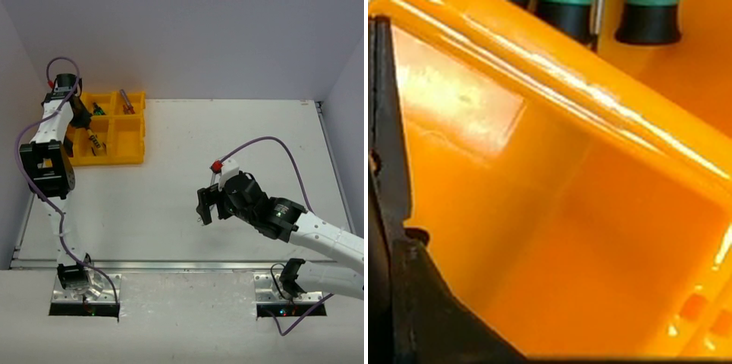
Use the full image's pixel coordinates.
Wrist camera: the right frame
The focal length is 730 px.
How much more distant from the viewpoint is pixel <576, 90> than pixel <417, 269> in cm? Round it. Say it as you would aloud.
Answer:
four centimetres
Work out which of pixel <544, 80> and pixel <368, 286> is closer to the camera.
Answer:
pixel <368, 286>
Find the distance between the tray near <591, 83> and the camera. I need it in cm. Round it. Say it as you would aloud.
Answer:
sixteen centimetres
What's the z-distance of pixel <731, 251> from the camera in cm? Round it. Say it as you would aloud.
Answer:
nineteen centimetres
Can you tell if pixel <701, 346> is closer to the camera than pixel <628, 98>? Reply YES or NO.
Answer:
NO
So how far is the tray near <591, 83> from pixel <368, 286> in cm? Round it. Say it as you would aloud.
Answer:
seven centimetres
